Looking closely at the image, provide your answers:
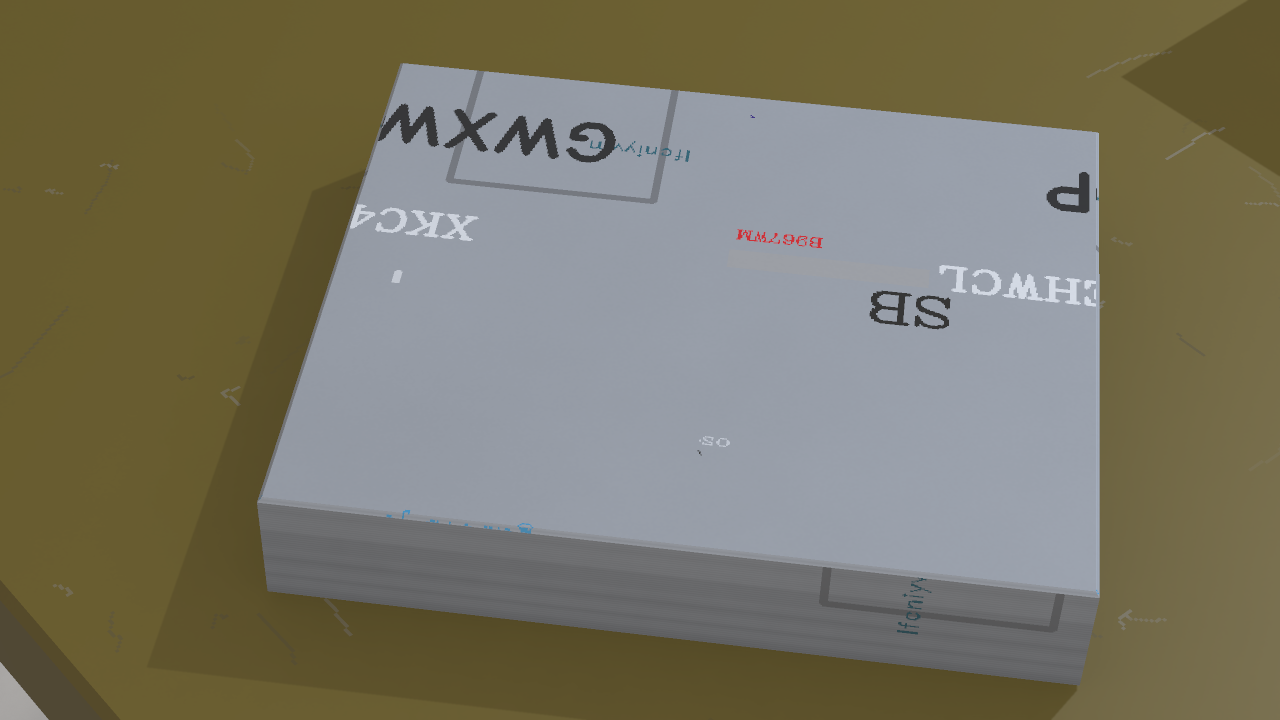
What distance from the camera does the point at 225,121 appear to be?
0.590 m

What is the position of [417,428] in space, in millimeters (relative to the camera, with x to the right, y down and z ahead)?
(-42, 13, 482)

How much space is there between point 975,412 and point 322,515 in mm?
127

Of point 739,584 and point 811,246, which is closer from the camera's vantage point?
point 739,584

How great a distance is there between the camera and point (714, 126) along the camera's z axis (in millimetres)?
551

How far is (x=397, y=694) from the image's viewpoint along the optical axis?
470mm

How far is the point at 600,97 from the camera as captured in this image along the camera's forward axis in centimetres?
55.7

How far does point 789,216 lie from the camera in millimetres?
530

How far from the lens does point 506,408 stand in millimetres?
487

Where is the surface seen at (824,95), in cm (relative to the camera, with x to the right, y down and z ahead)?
(4.4, -6.3, 60.3)

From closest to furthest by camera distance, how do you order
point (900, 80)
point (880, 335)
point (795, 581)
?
1. point (795, 581)
2. point (880, 335)
3. point (900, 80)

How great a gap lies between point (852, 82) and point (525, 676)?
0.197m

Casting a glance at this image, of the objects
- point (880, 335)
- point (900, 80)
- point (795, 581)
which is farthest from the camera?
point (900, 80)

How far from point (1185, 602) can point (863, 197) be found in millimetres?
110

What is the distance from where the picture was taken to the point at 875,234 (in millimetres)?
526

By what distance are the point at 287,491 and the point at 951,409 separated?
0.128 meters

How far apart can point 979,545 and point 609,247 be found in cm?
10.6

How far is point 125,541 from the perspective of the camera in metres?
0.495

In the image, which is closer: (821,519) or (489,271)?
(821,519)

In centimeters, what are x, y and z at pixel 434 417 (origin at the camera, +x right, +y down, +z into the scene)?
(-3.9, 1.1, 48.4)

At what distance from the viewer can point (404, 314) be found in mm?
505

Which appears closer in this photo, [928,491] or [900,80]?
[928,491]

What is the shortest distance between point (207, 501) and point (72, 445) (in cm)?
3.3
